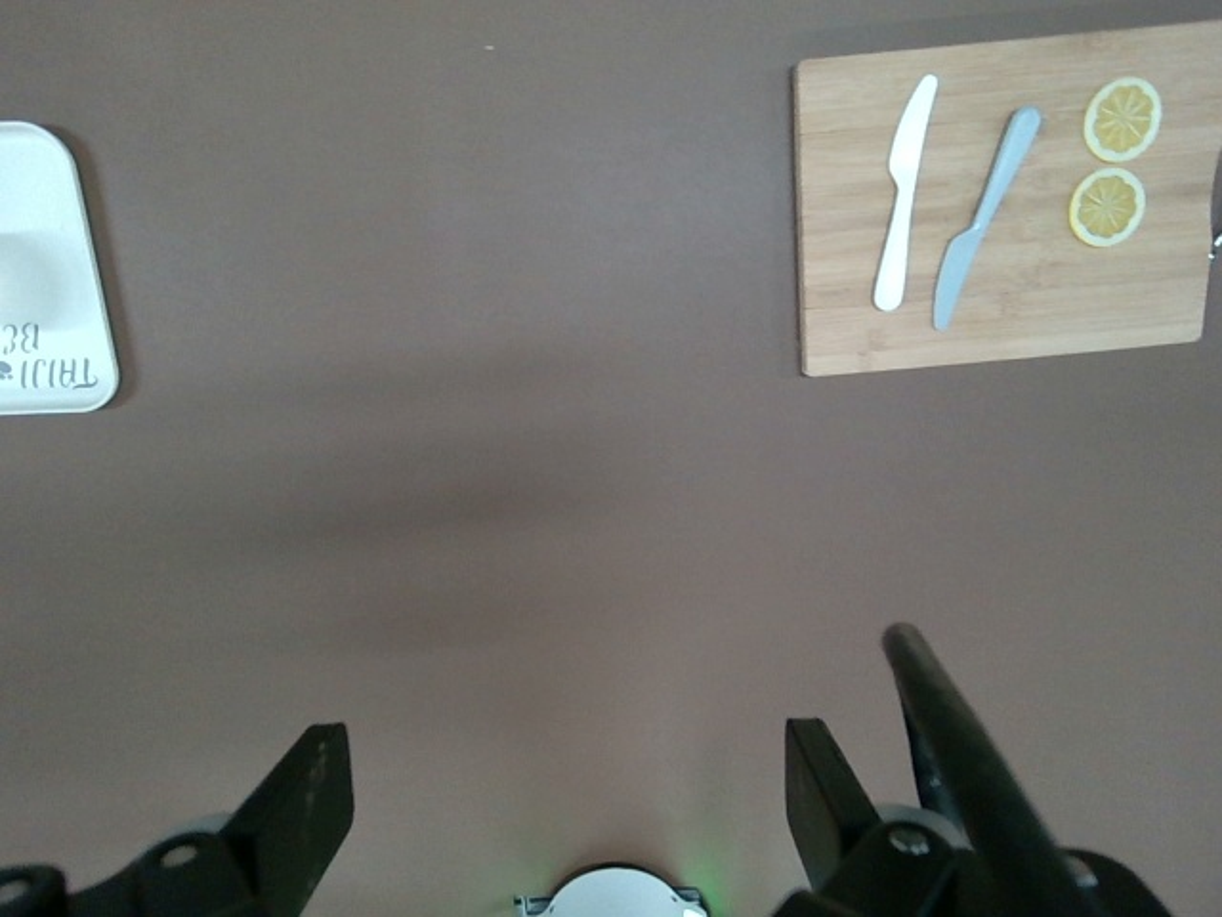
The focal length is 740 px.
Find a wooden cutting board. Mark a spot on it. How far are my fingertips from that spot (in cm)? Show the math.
Where the fingertips would meet: pixel (566, 730), depth ≈ 16.4 cm
Wooden cutting board: pixel (1045, 295), depth ≈ 59.4 cm
Ahead = object depth - fingertip depth = 59.4 - 16.4 = 43.0 cm
Right of the fingertips ≈ 35.9 cm
Down from the fingertips ≈ -19.5 cm
Distance = √(ahead² + right² + down²) = √(43.0² + 35.9² + (-19.5)²) = 59.3 cm
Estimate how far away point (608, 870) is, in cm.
73.5
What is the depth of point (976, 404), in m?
0.63
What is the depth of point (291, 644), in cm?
67.1
